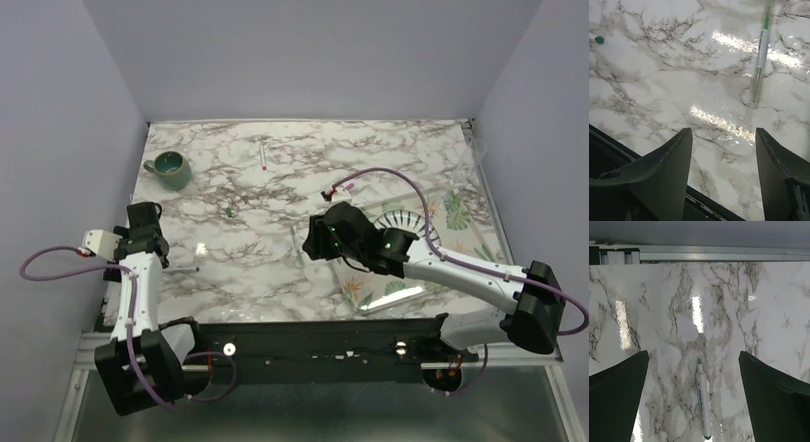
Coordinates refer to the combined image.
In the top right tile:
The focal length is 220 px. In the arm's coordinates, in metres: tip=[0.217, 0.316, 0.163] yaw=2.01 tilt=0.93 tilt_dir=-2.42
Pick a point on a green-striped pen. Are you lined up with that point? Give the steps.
Green-striped pen: at (761, 47)
Where the gripper would land, going straight down: (767, 120)
Error right in the picture ≈ -0.005 m
Error up in the picture ≈ 0.094 m
Picture right, in the arm's axes = (cos(yaw), sin(yaw)) = (cos(2.01), sin(2.01)) = (-0.425, 0.905)
Picture up, in the arm's axes = (-sin(yaw), cos(yaw)) = (-0.905, -0.425)
Move = error right × picture right + error up × picture up = -0.005 × (-0.425, 0.905) + 0.094 × (-0.905, -0.425) = (-0.083, -0.044) m
Goal = tip + move = (0.217, 0.316) + (-0.083, -0.044) = (0.134, 0.272) m
Distance to move = √((-0.083)² + (-0.044)²) = 0.094 m
Lined up (within 0.02 m)? 0.094 ≥ 0.02, so no
